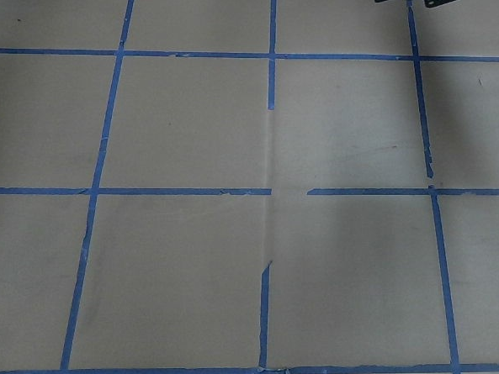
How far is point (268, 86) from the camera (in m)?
0.94
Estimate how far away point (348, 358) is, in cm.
74.4
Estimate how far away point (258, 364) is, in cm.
73.9
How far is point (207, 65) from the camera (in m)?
0.95
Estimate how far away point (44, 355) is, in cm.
72.8
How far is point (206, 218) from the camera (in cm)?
82.9
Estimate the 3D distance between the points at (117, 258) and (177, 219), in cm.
9.2
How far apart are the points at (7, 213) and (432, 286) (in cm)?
60.1
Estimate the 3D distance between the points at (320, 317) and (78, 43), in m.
0.58
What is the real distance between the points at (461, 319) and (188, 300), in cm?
36.1
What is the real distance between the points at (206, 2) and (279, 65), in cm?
18.6
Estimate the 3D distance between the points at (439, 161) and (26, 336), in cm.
60.9
